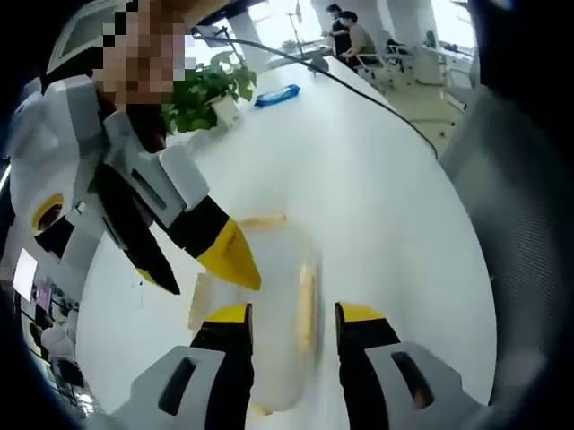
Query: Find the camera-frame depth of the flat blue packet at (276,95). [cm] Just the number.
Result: 61.2
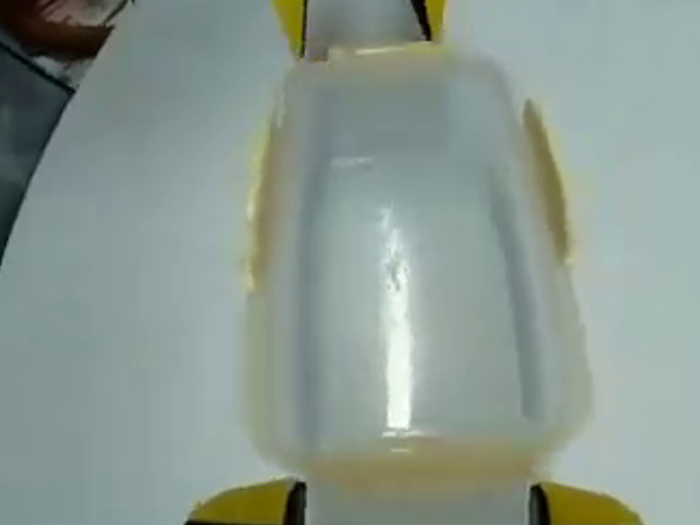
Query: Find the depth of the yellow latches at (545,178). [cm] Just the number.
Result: 24.1
